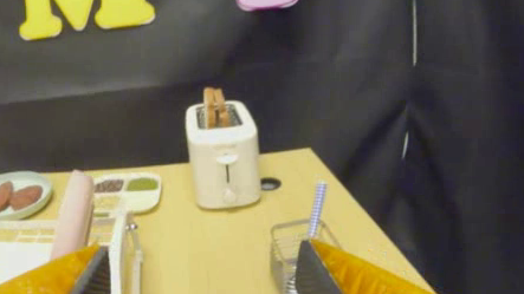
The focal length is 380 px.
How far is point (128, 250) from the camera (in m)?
0.54
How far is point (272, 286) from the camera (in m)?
0.46
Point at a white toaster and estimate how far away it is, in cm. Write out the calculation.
Pixel: (226, 145)
Edges: (190, 158), (257, 151)
Apparent size = √((257 − 190)² + (158 − 151)²) = 67 px
Real size ≈ 11.8 cm
Distance from the camera = focal length × real size ÷ apparent size = 380 × 11.8 ÷ 67 = 66.9 cm
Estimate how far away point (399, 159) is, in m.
1.08
